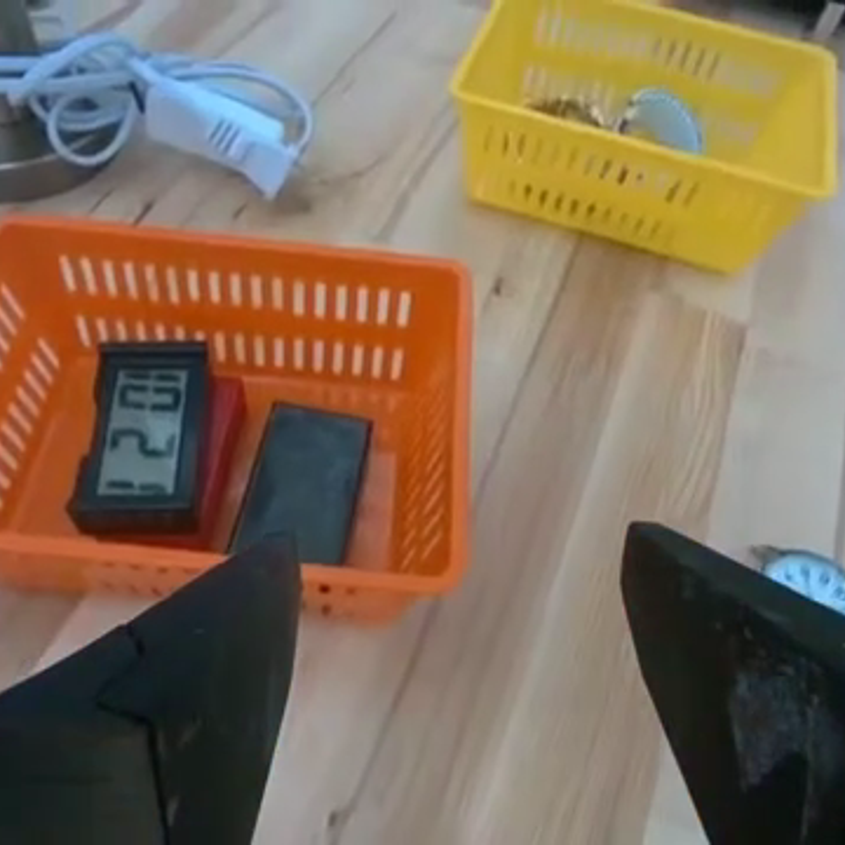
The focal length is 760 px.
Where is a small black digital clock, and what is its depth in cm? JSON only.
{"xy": [139, 482], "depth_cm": 21.9}
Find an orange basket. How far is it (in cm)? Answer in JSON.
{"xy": [332, 325], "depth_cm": 26.2}
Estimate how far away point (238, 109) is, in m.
0.325
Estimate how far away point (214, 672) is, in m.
0.069
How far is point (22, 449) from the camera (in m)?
0.248
